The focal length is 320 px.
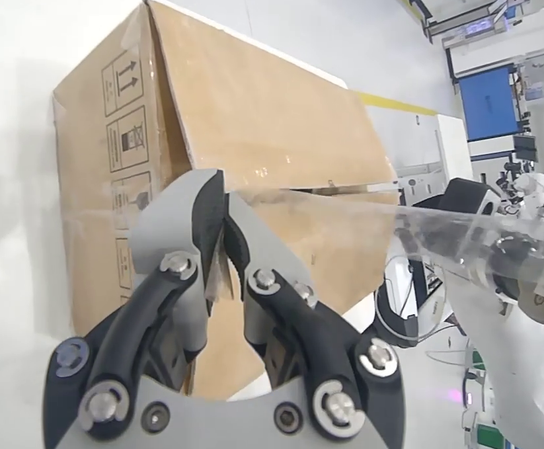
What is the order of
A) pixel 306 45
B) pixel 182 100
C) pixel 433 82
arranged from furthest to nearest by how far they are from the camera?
pixel 433 82 > pixel 306 45 > pixel 182 100

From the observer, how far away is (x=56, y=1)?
0.25 meters

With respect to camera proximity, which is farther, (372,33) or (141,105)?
(372,33)

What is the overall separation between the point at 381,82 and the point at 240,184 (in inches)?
125.71

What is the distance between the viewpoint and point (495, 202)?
10.80 inches

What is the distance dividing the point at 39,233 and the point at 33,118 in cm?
10.3

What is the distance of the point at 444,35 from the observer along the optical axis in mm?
5718

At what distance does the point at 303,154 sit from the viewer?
25.0cm

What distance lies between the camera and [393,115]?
3.07m

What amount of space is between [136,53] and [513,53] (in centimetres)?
775.1

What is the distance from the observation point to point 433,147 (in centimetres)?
419.7

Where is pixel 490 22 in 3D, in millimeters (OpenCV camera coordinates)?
(3656, -3354, 5246)

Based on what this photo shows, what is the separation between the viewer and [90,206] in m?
0.23

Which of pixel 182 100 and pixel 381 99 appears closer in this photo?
pixel 182 100

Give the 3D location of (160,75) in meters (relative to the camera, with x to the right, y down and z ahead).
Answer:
(-0.063, -0.085, 0.166)

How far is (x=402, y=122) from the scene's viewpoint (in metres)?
3.32

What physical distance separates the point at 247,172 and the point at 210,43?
0.09m

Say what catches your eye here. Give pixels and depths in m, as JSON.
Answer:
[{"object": "box", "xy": [254, 125], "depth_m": 0.206}]
